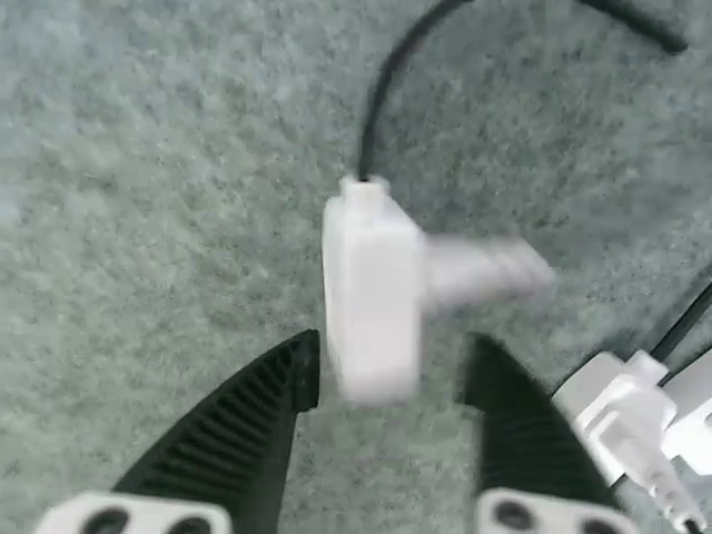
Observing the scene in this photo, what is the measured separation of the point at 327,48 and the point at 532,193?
0.255 ft

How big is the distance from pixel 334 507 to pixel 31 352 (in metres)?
0.127

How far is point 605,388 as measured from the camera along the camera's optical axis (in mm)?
166

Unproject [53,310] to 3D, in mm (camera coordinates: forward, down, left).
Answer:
(172, 15, 107)

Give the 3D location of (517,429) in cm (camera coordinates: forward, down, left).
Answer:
(9.6, 3.1, -2.9)

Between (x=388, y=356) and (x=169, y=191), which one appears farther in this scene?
(x=169, y=191)

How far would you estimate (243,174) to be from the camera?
158mm

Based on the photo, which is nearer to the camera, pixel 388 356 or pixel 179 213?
pixel 388 356

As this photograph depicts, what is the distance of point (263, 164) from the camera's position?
0.515 feet

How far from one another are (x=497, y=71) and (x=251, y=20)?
0.240 feet

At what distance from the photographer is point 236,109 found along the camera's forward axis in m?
0.152

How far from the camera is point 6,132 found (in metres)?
0.152

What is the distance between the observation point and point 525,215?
0.540 feet

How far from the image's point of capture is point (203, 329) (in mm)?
175

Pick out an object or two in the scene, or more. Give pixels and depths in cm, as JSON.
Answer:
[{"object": "white socket block", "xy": [367, 300], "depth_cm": 11.2}, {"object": "white plug", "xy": [619, 416], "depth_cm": 16.3}]

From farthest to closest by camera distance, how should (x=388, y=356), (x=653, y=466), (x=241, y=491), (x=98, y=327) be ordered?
1. (x=98, y=327)
2. (x=653, y=466)
3. (x=388, y=356)
4. (x=241, y=491)

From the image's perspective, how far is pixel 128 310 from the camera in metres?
0.172

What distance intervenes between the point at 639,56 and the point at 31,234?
19.7 cm
